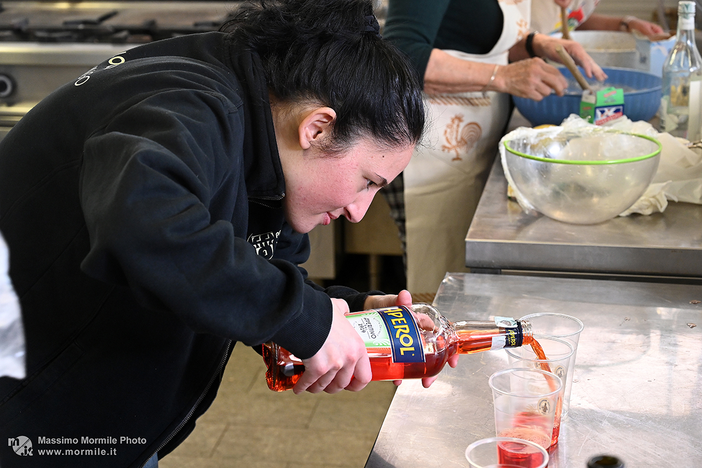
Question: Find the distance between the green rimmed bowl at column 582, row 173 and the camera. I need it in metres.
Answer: 1.708 metres

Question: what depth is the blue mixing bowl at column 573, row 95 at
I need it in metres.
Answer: 2.090 metres

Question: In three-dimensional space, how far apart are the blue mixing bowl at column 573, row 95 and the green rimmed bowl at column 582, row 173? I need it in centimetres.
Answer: 42.4 centimetres

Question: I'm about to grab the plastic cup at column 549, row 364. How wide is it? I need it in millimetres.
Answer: 71 millimetres

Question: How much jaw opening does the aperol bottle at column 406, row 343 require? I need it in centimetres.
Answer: 8.6 centimetres

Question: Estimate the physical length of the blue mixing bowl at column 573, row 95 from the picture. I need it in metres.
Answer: 0.283 metres

